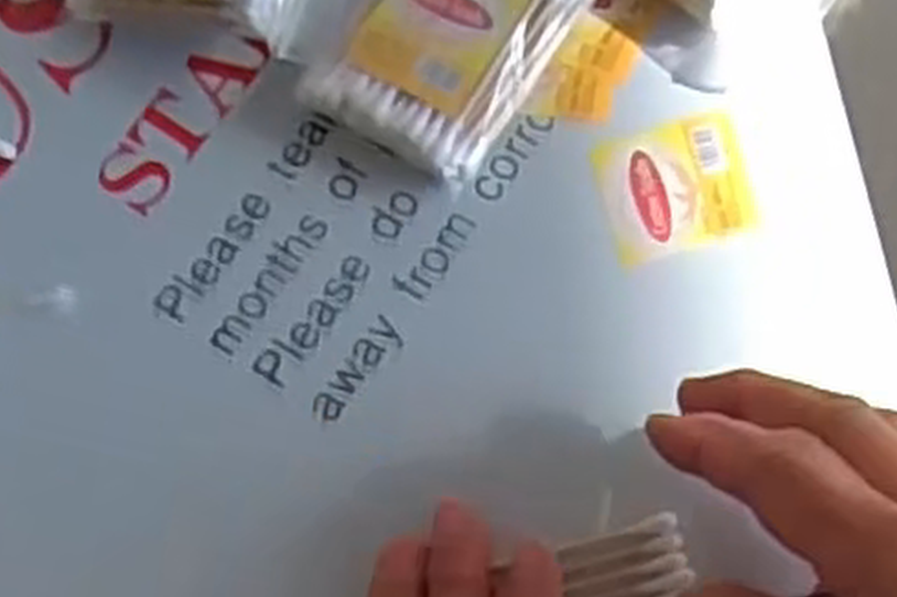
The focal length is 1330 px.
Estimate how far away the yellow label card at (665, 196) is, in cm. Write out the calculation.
Edge pixels: (603, 204), (747, 164)
Physical span: about 4.4 cm
Span in pixels = sqrt((747 - 603)^2 + (204 - 164)^2) = 149 px
Depth = focal length * physical span / span in pixels = 1330 * 4.4 / 149 = 39.3 cm
